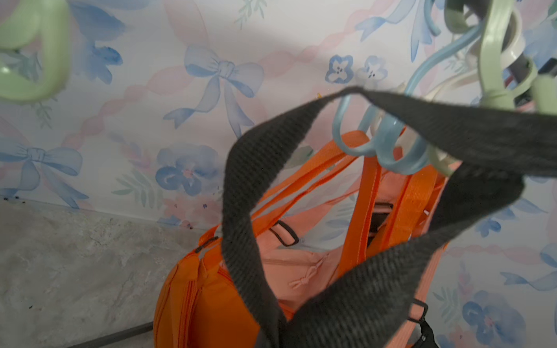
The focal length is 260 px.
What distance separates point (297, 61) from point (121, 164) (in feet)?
1.330

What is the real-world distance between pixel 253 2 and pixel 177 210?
45.1cm

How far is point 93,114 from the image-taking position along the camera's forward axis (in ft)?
1.593

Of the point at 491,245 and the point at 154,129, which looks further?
the point at 491,245

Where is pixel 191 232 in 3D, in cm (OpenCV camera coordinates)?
(-21.3, 13.7, 64.9)

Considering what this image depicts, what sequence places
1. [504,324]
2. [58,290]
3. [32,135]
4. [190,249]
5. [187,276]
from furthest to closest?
[504,324], [190,249], [32,135], [58,290], [187,276]

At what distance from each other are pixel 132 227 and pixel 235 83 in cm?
37.2

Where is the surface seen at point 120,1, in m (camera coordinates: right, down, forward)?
(-0.235, -0.240, 0.402)

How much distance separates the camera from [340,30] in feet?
1.617

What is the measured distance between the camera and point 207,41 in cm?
45.8

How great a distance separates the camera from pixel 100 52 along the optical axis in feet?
1.422

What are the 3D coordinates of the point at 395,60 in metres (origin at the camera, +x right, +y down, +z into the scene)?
(0.240, -0.218, 0.546)

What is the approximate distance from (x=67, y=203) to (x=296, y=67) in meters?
0.553

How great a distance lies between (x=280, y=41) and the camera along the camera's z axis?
19.01 inches

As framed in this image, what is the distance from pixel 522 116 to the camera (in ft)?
0.222

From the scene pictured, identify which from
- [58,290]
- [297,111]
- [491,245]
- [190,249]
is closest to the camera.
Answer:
[297,111]

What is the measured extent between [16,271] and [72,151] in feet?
0.685

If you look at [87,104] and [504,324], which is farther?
[504,324]

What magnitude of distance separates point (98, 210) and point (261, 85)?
1.458 ft

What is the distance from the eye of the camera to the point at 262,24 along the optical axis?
1.514ft

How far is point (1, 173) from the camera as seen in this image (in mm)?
508

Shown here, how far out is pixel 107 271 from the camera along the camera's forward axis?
1.626 ft
